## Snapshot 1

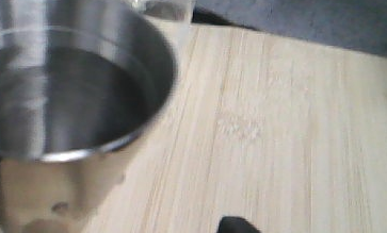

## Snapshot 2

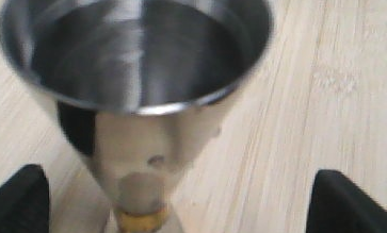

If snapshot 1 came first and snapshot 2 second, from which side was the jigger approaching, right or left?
left
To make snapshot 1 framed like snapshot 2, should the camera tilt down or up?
down
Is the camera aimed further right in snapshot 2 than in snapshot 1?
no
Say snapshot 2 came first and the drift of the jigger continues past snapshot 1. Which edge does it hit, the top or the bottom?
the bottom
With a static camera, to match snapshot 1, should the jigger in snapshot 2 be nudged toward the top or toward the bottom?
toward the bottom
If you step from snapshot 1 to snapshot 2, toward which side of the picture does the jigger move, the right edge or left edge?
right edge
